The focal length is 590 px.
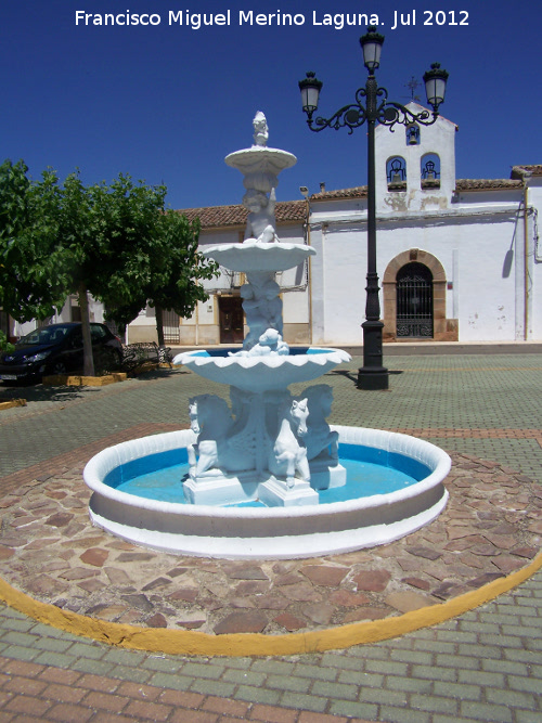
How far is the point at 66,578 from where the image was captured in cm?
353

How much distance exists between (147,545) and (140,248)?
10.3 meters

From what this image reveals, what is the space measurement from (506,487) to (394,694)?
121 inches

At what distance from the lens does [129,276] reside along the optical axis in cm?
1290

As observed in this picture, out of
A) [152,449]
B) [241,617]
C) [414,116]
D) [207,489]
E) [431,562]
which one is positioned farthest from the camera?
[414,116]

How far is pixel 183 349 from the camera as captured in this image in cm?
2450

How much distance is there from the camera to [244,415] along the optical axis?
521cm

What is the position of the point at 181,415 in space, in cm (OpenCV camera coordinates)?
(-142, 86, 945)

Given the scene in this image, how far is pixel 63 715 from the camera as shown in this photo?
243 cm

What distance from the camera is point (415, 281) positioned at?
23797 mm

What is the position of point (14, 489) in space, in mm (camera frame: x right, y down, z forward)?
(-2369, 1182, 5480)

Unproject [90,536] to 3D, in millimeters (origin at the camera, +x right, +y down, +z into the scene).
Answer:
(-1274, 1232, 4188)

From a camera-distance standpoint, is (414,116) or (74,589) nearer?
(74,589)

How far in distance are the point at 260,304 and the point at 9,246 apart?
6.30m

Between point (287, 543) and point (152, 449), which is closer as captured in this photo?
point (287, 543)

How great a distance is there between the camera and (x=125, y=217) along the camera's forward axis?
1318cm

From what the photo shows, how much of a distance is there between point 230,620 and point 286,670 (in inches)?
17.1

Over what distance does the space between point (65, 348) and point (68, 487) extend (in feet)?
32.6

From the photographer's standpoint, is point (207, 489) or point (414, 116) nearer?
point (207, 489)

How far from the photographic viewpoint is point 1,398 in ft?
38.4

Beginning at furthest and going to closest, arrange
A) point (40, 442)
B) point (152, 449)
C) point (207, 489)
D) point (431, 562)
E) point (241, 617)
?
point (40, 442) → point (152, 449) → point (207, 489) → point (431, 562) → point (241, 617)

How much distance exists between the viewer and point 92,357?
14.4 metres

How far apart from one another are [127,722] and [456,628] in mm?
1637
